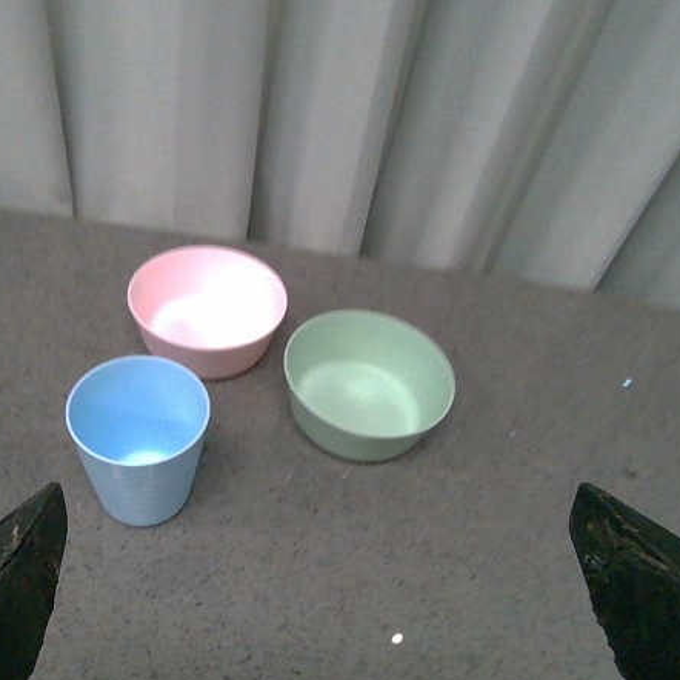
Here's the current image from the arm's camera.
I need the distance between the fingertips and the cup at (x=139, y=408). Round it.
11 inches
